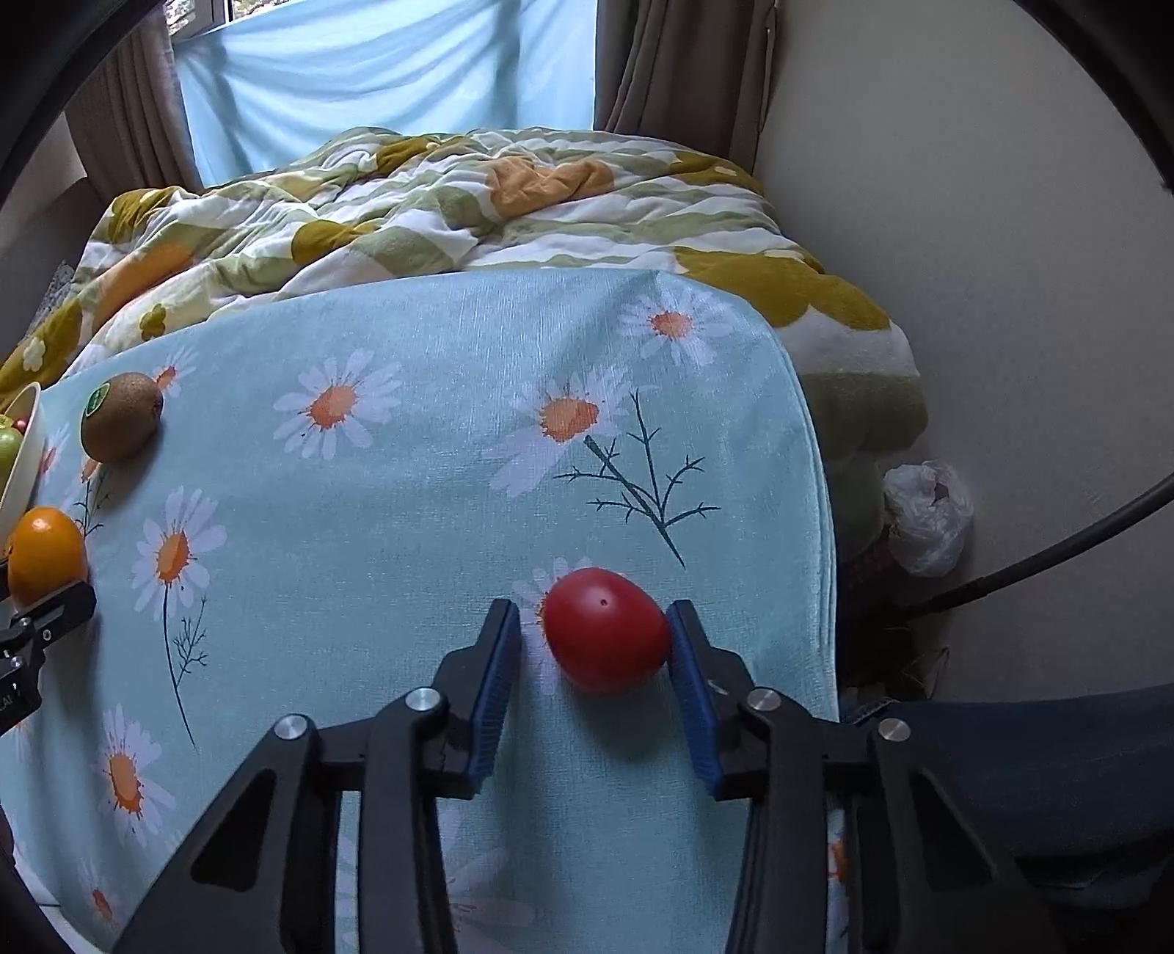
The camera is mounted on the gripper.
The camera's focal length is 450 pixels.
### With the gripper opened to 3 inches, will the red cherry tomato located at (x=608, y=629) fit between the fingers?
Yes.

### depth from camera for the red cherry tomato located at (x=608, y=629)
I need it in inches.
Somewhere near 4.2 inches.

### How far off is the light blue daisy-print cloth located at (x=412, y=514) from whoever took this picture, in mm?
It's roughly 144 millimeters from the lens.

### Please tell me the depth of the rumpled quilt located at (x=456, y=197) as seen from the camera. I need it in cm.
It's about 51.5 centimeters away.

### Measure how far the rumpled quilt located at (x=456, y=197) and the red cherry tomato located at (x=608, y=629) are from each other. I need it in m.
I'd say 0.647 meters.

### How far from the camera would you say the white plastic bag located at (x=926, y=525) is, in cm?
About 46.7 centimeters.

